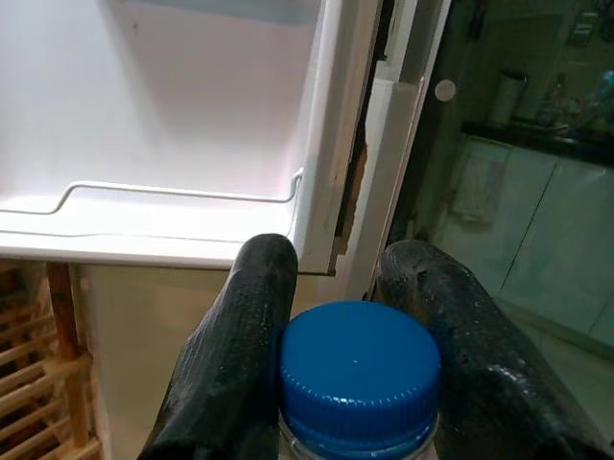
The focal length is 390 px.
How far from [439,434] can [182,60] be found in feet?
0.97

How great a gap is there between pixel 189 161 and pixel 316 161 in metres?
0.11

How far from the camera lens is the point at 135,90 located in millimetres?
294

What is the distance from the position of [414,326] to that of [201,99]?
0.28 m

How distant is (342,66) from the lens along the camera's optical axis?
26.3 centimetres

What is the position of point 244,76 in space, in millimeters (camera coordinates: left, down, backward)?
(47, -113, -294)

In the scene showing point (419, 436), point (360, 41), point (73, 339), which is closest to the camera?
point (419, 436)

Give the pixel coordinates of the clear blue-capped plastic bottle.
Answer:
[360,379]

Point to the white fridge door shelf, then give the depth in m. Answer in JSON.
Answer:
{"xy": [153, 225], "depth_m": 0.306}

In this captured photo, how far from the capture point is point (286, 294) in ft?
0.25

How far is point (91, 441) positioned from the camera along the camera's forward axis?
1.972 ft

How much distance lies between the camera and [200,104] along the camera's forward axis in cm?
30.1

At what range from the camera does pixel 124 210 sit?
311mm

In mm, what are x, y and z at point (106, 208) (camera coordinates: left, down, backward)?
(159, -14, -307)

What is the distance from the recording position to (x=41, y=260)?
0.939 feet

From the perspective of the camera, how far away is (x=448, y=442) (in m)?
0.07

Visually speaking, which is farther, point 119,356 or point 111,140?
point 119,356

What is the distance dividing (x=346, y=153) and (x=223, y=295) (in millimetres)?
238
